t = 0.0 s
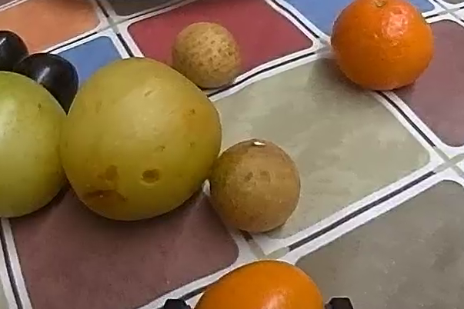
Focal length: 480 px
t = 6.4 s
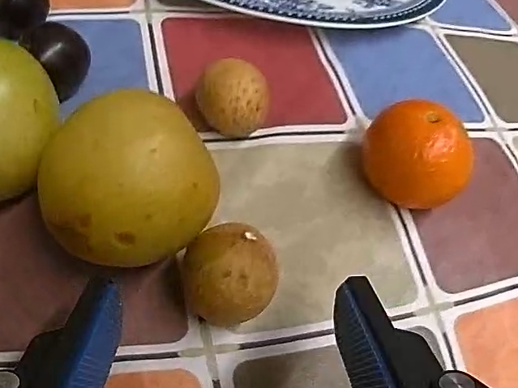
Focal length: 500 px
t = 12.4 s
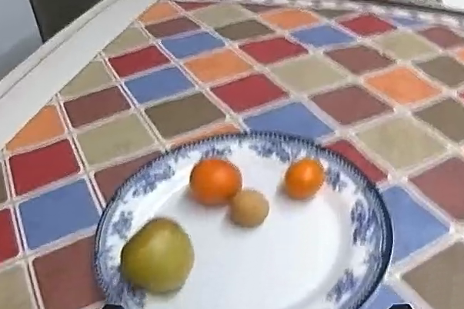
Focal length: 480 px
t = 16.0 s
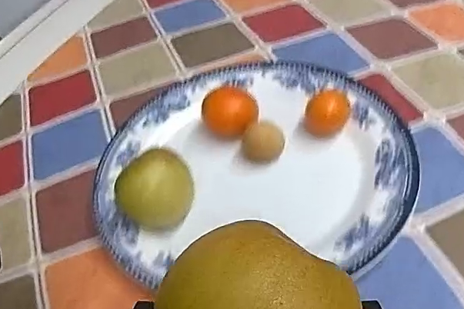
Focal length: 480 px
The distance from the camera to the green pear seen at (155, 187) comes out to 26.9 cm.
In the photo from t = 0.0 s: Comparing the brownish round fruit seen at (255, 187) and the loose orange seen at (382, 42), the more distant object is the loose orange.
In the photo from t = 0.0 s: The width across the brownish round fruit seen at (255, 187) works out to 2.6 cm.
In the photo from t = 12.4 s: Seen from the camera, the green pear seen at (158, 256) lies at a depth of 29.1 cm.
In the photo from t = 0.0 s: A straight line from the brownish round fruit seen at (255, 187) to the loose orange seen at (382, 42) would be 7.5 cm long.
